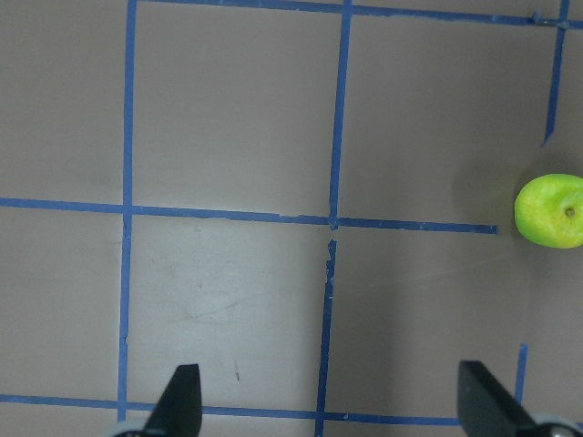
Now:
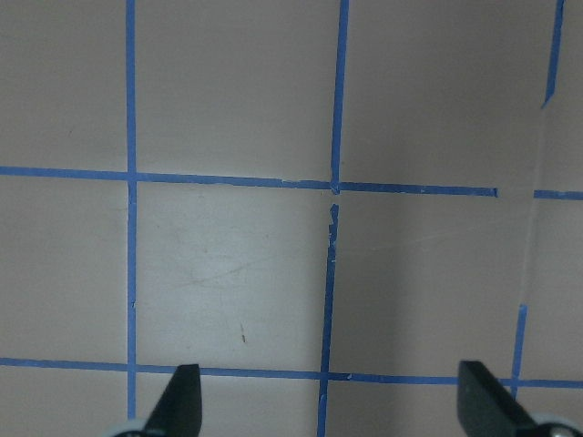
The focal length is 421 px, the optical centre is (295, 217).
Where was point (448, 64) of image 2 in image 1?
[447, 101]
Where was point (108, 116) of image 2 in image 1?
[105, 149]
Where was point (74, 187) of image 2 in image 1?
[68, 219]
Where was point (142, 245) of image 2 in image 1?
[136, 279]
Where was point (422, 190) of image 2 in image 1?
[421, 227]
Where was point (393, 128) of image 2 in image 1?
[391, 165]
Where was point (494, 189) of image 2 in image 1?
[493, 227]
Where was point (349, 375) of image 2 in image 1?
[345, 415]
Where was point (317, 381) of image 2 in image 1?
[313, 421]
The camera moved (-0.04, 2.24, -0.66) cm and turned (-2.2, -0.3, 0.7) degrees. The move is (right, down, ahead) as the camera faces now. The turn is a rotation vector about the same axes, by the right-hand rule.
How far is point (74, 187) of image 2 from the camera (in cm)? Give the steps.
Match in image 1: (68, 219)
Lens distortion: small
Without the rotation = (68, 219) rotated by (2.2, 0.3, -0.7) degrees = (71, 206)
Parallax in y = 206 − 187 = 19 px
Pixels from centre = 206 − 217 = -11 px
Depth = (focal length × move down − pixels from centre × move ahead) ÷ parallax = (421 × 2.24 − (-11) × (-0.66)) ÷ 19 = (943.04 − 7.26) ÷ 19 = 935.78 ÷ 19 = 49.3 cm
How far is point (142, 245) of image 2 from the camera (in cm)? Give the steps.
Match in image 1: (136, 279)
Lens distortion: small
Without the rotation = (136, 279) rotated by (2.2, 0.3, -0.7) degrees = (140, 264)
Parallax in y = 264 − 245 = 19 px
Pixels from centre = 264 − 217 = 47 px
Depth = (focal length × move down − pixels from centre × move ahead) ÷ parallax = (421 × 2.24 − 47 × (-0.66)) ÷ 19 = (943.04 − (-31.02)) ÷ 19 = 974.06 ÷ 19 = 51.3 cm
